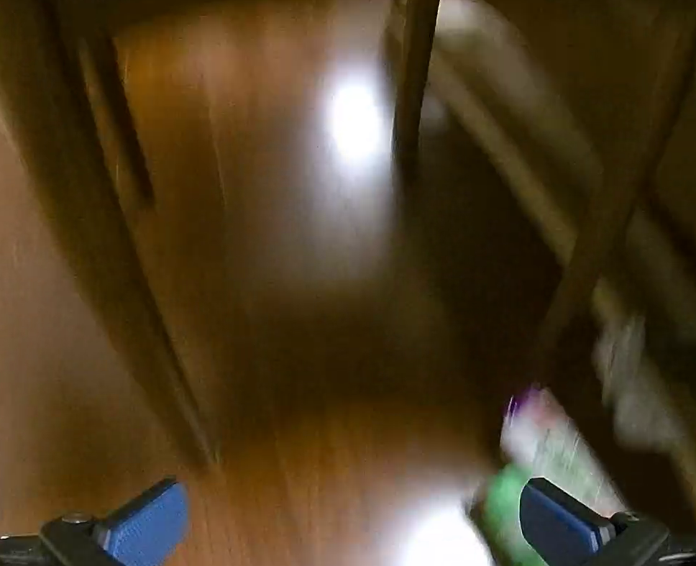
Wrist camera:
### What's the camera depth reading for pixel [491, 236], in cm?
66.5 centimeters.

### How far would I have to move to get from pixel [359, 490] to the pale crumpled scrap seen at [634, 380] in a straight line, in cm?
31.3 centimeters.

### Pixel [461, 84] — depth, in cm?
86.7 centimeters.

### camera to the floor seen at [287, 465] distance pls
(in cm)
46.6 centimeters.

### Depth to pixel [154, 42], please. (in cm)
96.2 centimeters.

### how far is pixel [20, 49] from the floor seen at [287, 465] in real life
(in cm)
40.4 centimeters.

